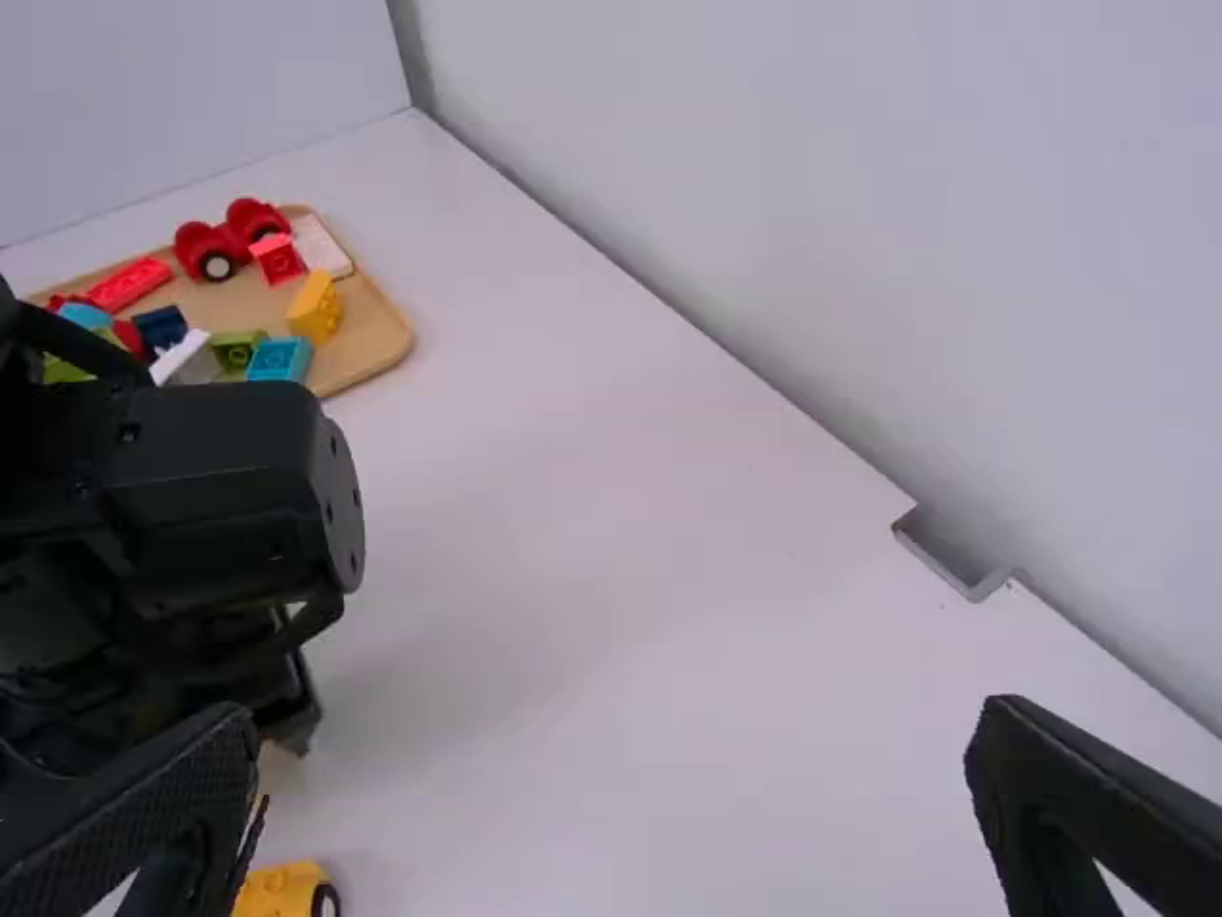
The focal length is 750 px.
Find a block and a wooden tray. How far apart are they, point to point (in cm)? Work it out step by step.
Block: at (281, 358), depth ≈ 53.9 cm
Wooden tray: at (375, 335), depth ≈ 58.3 cm
Difference across the image ≈ 5.9 cm
Depth difference = 58.3 - 53.9 = 4.4 cm
Total distance = √(difference across the image² + depth difference²) = √(5.9² + 4.4²) = 7.4 cm
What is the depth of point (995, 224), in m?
0.358
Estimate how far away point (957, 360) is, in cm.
41.4
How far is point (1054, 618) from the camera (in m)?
0.406
